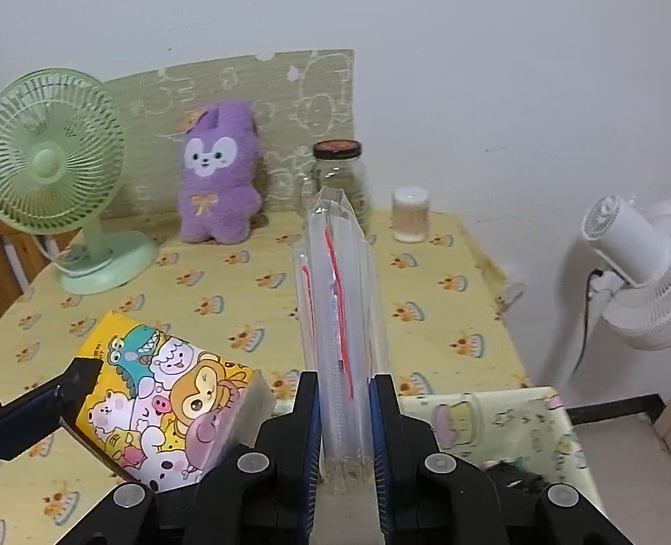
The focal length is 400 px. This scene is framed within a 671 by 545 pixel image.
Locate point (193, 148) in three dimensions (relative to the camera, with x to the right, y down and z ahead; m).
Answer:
(-0.223, -0.196, 0.580)

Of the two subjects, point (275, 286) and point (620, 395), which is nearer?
point (275, 286)

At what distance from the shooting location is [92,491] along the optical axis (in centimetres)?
25.4

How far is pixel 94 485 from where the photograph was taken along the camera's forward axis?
0.853ft

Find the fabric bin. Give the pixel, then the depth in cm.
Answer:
[509,418], 22.3 cm

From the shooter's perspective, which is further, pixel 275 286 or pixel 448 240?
pixel 448 240

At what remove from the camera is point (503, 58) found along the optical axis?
1.793 feet

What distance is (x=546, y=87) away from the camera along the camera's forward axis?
56.2cm

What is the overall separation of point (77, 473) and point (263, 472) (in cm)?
31.9

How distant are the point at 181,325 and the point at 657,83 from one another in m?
0.907

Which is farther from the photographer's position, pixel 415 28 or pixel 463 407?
pixel 415 28

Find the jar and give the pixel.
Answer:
[341, 179]

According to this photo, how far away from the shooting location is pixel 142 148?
646mm

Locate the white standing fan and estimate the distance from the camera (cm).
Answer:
(652, 277), 51.2 cm

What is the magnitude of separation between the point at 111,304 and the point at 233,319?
0.192 meters

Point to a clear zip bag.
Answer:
[341,295]

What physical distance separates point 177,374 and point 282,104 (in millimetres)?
581

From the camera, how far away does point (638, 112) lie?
555 mm

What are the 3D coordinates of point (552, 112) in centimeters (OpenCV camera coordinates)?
(37.4, -28.3, 58.4)

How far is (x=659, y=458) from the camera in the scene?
2.881 ft

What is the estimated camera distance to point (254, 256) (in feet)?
1.885
